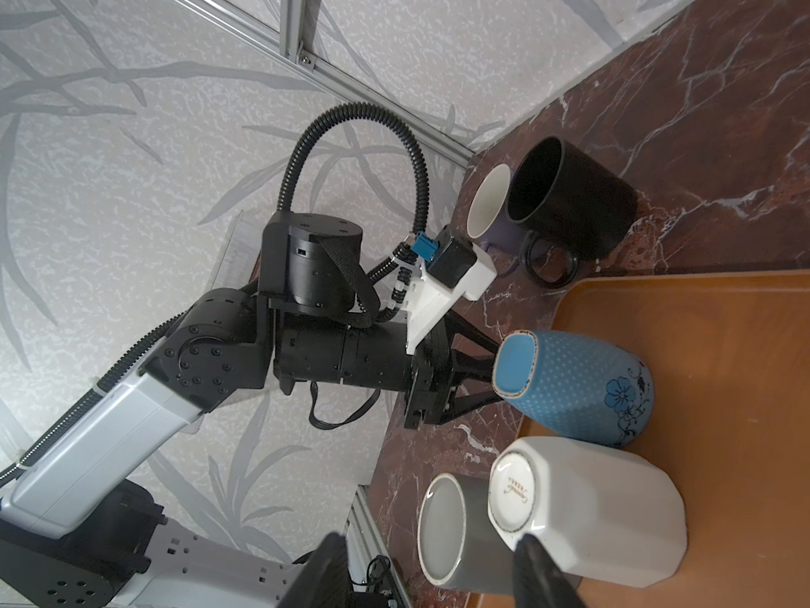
The black mug near (573,204) is, relative to the gripper in this image, on the right.
To avoid the blue dotted mug near (577,382), the gripper should sidestep left.
For the blue dotted mug near (577,382) versus the black mug near (573,204) in the camera frame, the vertical direction is down.
